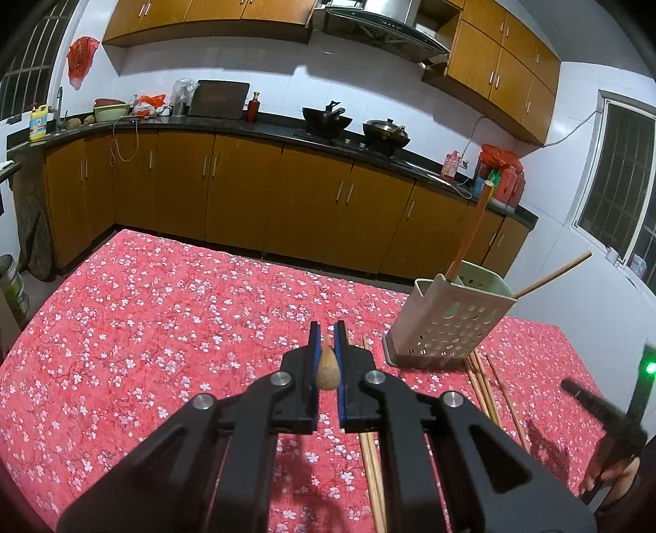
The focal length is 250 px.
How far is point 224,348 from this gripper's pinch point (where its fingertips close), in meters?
0.177

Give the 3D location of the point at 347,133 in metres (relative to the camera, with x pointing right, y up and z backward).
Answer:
(0.141, 0.959, -1.612)

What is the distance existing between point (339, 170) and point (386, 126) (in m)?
0.469

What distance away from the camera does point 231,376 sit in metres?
0.229

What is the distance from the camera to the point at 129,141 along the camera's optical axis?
0.989m

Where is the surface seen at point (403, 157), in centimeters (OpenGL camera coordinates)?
(57.7, 83.8, -172.4)

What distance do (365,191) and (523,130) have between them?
1504 millimetres

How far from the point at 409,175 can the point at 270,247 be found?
902mm

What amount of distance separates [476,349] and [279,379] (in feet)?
1.373

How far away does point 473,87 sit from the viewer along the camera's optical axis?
3.710 feet

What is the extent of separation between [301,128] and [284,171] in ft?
1.879

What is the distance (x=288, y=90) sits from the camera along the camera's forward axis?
1.426m

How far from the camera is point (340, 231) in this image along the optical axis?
57.06 inches

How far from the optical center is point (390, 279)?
1.701 meters

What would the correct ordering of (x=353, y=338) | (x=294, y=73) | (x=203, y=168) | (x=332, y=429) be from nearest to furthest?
(x=332, y=429), (x=353, y=338), (x=203, y=168), (x=294, y=73)

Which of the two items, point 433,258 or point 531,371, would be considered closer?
point 531,371

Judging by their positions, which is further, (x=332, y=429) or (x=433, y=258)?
(x=433, y=258)

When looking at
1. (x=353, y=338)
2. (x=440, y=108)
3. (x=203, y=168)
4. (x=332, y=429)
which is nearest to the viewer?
(x=332, y=429)

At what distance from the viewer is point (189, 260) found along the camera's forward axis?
35.6cm

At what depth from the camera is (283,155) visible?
3.884ft

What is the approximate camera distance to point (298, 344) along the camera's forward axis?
29.3 centimetres

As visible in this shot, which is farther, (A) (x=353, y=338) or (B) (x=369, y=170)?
(B) (x=369, y=170)

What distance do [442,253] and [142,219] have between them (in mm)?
1986

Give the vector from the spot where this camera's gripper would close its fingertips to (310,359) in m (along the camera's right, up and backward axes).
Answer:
(-0.006, 0.003, 0.046)

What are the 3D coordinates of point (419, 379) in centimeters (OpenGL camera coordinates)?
(12.1, -14.5, -29.1)

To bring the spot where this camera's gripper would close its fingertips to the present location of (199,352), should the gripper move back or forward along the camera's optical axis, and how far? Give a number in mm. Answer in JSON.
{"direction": "forward", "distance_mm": 107}

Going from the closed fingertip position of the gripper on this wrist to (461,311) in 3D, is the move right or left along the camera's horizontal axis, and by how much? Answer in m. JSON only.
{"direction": "right", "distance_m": 0.149}
